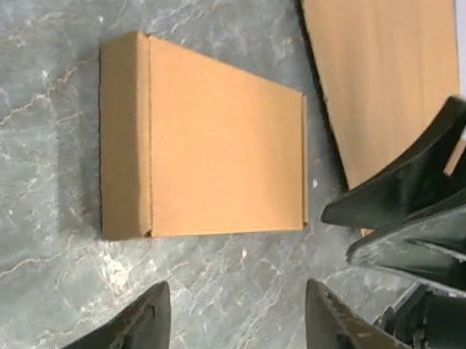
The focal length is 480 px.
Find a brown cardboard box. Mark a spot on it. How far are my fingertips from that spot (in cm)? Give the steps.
Where the fingertips would meet: pixel (234, 290), depth: about 14.9 cm
Brown cardboard box: pixel (203, 138), depth: about 21.9 cm
Ahead = object depth - fingertip depth = 21.9 - 14.9 = 7.0 cm
Right of the fingertips: about -1.5 cm
Down from the fingertips: about -6.0 cm
Total distance = sqrt(ahead^2 + right^2 + down^2) = sqrt(7.0^2 + (-1.5)^2 + (-6.0)^2) = 9.3 cm
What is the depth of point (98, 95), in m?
0.205
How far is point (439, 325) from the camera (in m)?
0.515
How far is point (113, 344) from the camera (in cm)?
9.4
